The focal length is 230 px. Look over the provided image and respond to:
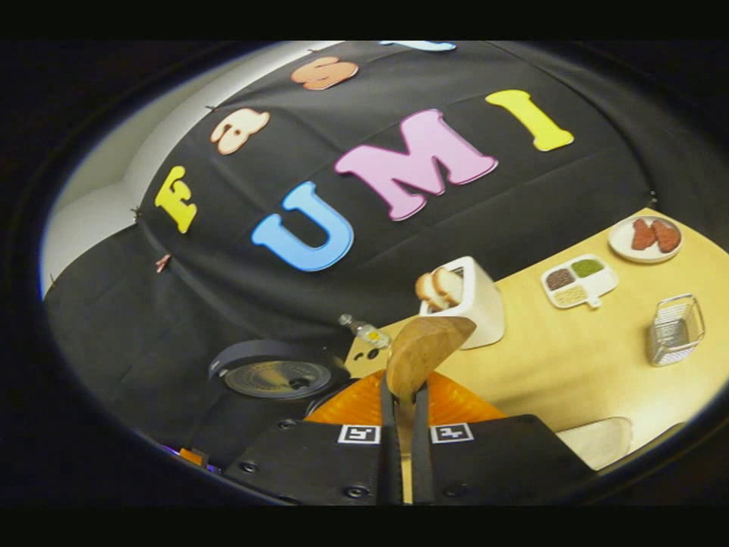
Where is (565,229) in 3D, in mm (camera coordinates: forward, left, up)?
(460, -576, 171)

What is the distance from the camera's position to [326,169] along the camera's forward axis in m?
0.556

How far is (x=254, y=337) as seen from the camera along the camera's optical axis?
0.892 metres

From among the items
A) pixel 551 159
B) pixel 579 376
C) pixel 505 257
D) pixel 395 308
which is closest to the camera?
pixel 579 376

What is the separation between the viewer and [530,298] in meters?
0.412

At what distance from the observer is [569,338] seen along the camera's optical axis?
0.859ft

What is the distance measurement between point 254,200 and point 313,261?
0.322 metres

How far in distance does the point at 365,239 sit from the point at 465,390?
0.595 meters

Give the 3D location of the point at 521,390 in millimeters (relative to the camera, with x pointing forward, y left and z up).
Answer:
(267, -257, -223)

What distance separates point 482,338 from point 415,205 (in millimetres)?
403

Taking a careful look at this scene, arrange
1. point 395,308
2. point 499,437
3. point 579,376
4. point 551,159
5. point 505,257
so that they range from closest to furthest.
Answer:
point 499,437 → point 579,376 → point 551,159 → point 505,257 → point 395,308

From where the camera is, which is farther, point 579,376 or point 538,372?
point 538,372

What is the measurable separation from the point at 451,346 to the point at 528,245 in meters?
0.621

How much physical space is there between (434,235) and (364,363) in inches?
20.83

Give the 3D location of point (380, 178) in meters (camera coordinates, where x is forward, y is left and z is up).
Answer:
(0.545, -0.030, 0.278)

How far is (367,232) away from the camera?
64.7cm

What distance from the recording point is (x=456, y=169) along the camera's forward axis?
1.579 ft

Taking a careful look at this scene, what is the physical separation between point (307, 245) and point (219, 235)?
16.73 inches

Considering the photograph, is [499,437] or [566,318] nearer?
[499,437]

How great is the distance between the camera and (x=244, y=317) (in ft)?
2.835

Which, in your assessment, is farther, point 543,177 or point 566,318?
point 543,177

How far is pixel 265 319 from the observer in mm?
899

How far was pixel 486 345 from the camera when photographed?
418mm
